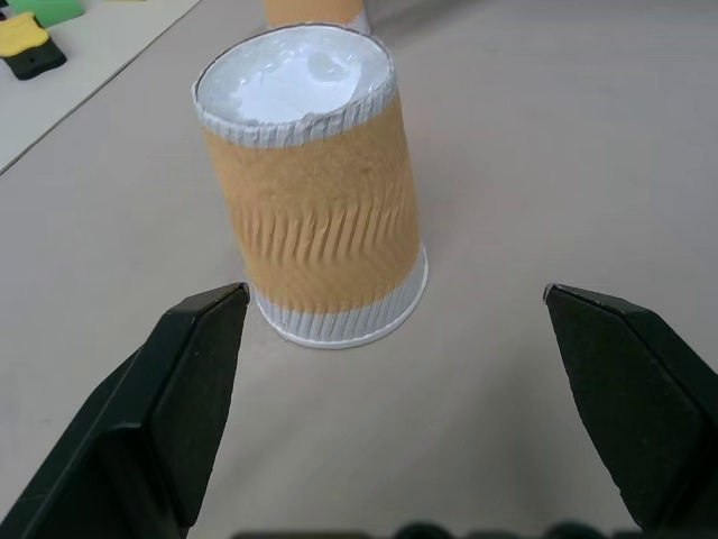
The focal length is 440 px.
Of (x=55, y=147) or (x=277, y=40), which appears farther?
(x=55, y=147)

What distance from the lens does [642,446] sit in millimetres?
70

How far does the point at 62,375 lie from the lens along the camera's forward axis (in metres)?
0.168

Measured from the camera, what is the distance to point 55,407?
16.0 centimetres

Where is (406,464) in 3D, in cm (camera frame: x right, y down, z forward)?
(1.4, 5.8, 13.3)

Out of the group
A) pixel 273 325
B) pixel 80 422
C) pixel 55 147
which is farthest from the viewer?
pixel 55 147

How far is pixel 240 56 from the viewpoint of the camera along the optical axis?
5.02 inches

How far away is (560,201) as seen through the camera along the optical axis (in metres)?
0.191

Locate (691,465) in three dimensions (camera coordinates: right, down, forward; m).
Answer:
(0.046, 0.027, 0.062)

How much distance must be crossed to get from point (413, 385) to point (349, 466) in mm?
33

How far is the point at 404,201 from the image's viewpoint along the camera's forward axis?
5.48 inches

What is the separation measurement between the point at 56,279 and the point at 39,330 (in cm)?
2.7

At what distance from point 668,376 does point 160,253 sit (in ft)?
0.634

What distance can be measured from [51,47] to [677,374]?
412 mm

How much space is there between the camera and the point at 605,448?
81 millimetres

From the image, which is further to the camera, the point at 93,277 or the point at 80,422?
the point at 93,277

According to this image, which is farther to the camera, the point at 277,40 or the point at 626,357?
the point at 277,40

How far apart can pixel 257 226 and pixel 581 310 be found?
0.293 feet

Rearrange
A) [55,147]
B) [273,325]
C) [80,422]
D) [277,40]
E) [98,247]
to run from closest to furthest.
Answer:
[80,422] < [277,40] < [273,325] < [98,247] < [55,147]

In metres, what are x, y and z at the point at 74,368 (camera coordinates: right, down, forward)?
(-0.110, 0.037, 0.169)

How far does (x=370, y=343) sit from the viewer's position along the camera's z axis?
16.1cm

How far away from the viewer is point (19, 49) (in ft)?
1.025

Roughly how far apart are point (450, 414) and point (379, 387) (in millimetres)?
25
